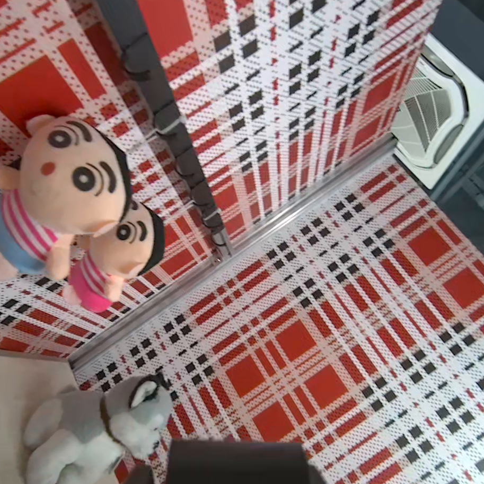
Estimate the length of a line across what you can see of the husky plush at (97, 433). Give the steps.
True span ~ 13.5 cm
Edge pixels: (77, 391), (113, 468)
Span in the image = sqrt((113 - 77)**2 + (468 - 391)**2) = 85 px
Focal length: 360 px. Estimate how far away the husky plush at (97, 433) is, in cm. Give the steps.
Distance = focal length * true span / span in the image = 360 * 13.5 / 85 = 57.2 cm
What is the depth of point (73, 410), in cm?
59.2
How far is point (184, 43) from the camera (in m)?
0.40
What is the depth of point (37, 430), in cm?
57.9
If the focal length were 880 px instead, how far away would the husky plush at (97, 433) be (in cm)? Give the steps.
Distance = focal length * true span / span in the image = 880 * 13.5 / 85 = 139.8 cm
